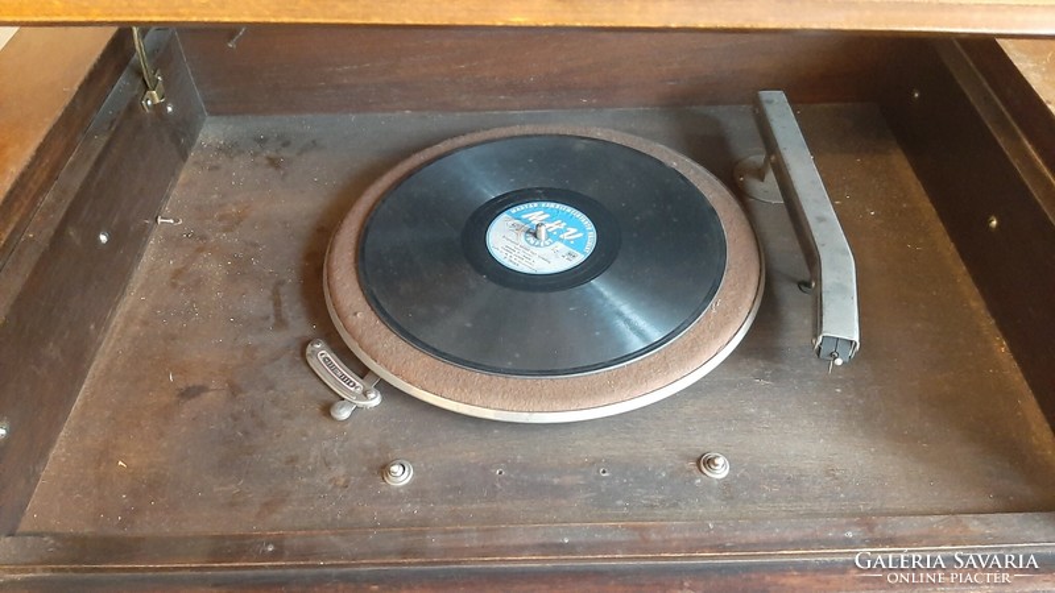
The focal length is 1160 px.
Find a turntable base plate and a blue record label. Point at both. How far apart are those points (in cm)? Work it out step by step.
Turntable base plate: at (547, 388), depth ≈ 73.6 cm
Blue record label: at (541, 237), depth ≈ 83.2 cm
Offset across the image ≈ 10.1 cm
Depth offset = 83.2 - 73.6 = 9.6 cm
Distance = √(offset across the image² + depth offset²) = √(10.1² + 9.6²) = 13.9 cm
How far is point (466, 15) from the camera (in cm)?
69.9
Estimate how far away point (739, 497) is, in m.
0.715
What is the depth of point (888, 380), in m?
0.776
